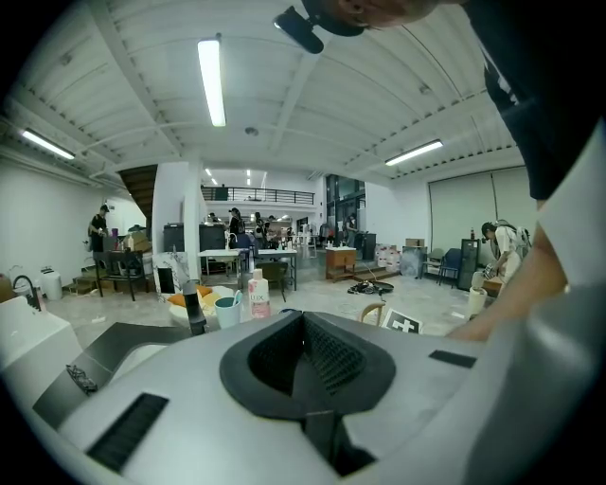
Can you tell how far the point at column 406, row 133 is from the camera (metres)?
1.853 metres
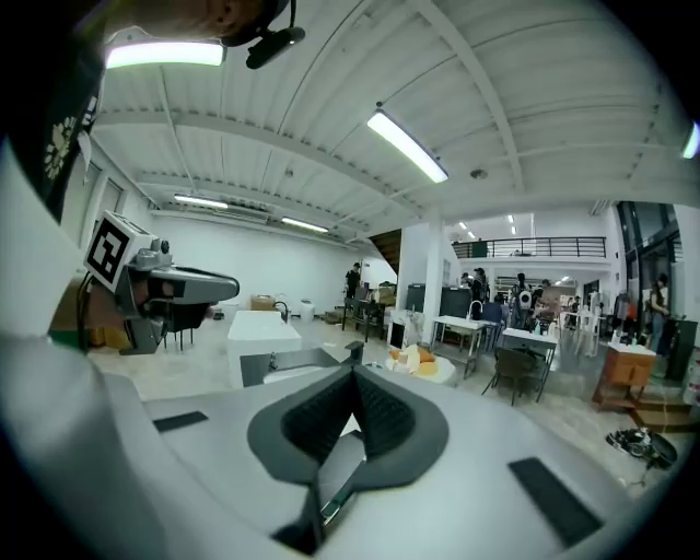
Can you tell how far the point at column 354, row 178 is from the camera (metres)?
2.192 metres
